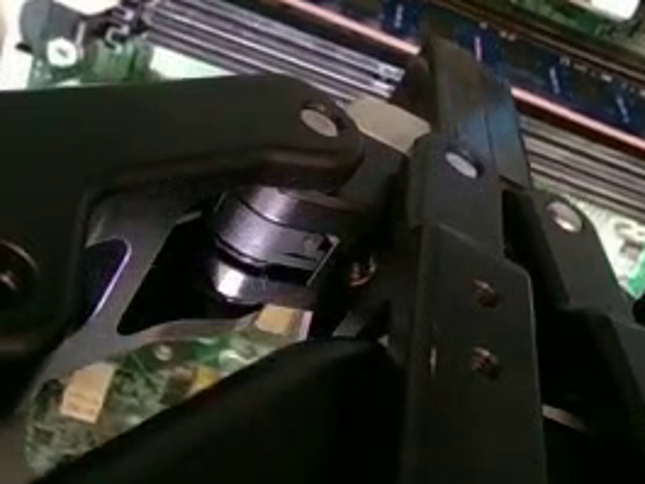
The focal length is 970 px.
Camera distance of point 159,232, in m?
0.099 meters.
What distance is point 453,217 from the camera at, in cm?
10.7 centimeters.
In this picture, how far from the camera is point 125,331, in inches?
4.2 inches.
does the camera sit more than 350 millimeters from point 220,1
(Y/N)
N.
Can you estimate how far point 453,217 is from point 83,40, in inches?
4.4 inches.
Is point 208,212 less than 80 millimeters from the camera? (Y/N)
N.
